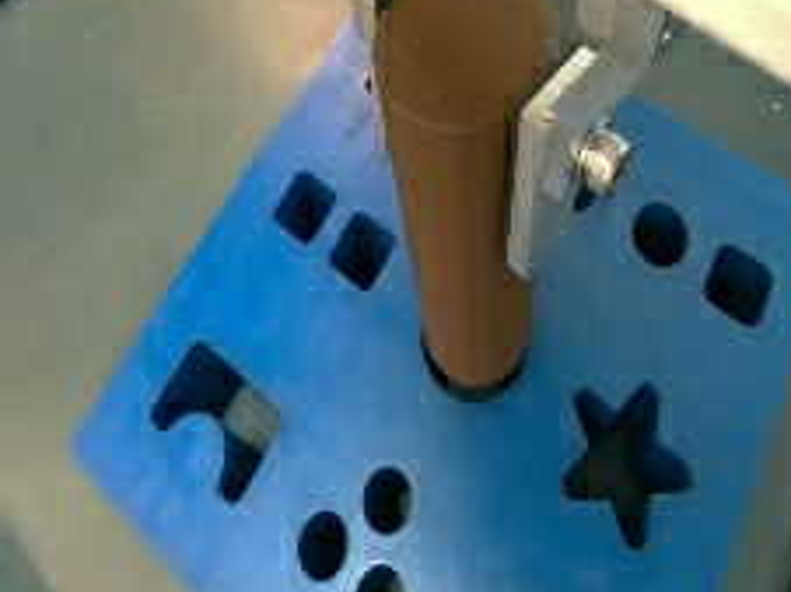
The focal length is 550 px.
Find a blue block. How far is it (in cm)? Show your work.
Location: (271, 303)
Edges: (158, 311), (744, 503)
Size in the image = sqrt((744 - 158)^2 + (503 - 311)^2) = 617 px
Actual size: about 23.6 cm
Distance = focal length * actual size / size in the image = 550 * 23.6 / 617 = 21.0 cm
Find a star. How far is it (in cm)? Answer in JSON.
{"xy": [624, 464], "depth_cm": 23.7}
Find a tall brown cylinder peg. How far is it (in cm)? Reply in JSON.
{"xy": [460, 54], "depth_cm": 11.5}
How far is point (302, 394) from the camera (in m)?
0.22
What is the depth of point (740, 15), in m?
0.07
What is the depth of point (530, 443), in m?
0.20
